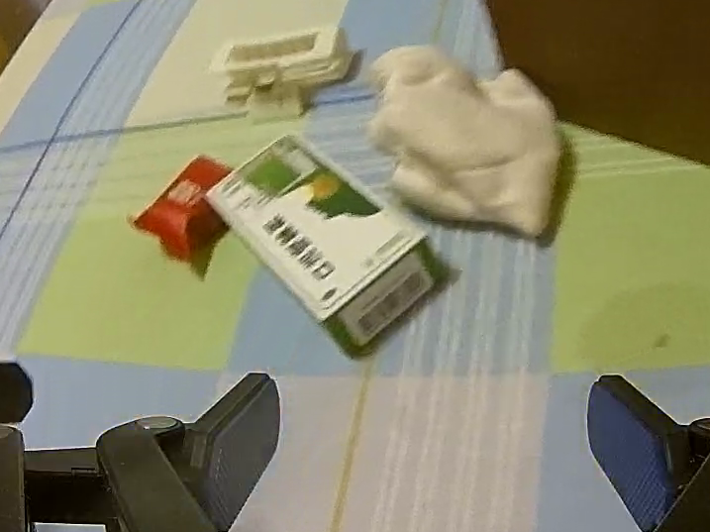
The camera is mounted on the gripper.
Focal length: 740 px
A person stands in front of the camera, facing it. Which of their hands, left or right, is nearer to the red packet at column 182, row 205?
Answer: right
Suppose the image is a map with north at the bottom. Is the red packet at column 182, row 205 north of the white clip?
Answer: yes
